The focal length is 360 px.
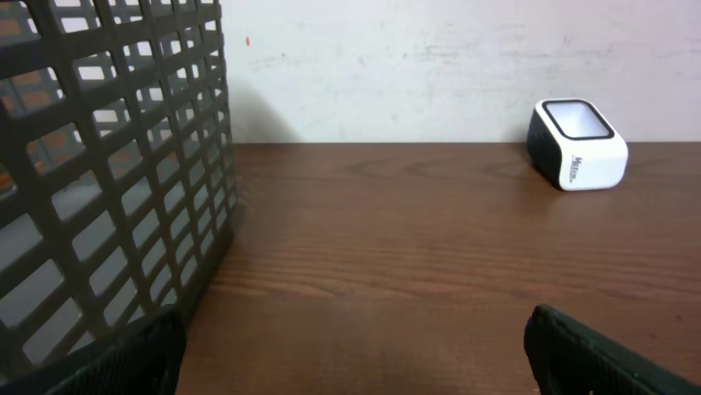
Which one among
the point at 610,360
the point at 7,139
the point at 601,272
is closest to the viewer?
the point at 610,360

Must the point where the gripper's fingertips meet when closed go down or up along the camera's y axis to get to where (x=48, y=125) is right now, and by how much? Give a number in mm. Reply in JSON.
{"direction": "up", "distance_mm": 62}

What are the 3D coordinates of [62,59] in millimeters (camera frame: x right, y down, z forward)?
(-119, -57, 144)

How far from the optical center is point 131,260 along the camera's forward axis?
0.200 meters

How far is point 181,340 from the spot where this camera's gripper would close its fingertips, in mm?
45

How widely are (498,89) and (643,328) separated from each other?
0.383 metres

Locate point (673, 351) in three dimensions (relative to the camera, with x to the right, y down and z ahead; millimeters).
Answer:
(244, 117, 268)

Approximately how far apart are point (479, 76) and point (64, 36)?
521 millimetres

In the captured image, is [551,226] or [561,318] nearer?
[561,318]

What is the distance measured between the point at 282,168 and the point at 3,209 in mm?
419

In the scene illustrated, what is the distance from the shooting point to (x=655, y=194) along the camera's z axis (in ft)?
1.477

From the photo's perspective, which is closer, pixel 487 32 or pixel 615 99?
pixel 487 32

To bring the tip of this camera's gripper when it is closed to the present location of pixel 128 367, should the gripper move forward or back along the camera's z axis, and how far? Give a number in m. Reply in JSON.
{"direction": "back", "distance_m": 0.021}

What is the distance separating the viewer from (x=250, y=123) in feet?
1.973

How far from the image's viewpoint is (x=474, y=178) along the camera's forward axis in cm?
49.8

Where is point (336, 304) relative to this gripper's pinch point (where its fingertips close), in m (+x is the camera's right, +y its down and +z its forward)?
(-0.013, 0.060, 0.221)

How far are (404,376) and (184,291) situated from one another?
0.588ft

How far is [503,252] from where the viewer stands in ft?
1.201

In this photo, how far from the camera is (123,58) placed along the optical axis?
0.180m

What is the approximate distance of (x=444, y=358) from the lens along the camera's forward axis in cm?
26.9

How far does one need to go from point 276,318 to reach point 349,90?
1.251 feet

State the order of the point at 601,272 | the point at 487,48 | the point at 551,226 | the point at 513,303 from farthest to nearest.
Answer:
1. the point at 487,48
2. the point at 551,226
3. the point at 601,272
4. the point at 513,303

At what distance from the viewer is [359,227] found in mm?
411

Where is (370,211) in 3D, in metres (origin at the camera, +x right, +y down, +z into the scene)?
(0.022, 0.016, 0.437)

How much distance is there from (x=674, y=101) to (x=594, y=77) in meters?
0.141

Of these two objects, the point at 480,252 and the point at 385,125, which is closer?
the point at 480,252

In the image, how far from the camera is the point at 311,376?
259mm
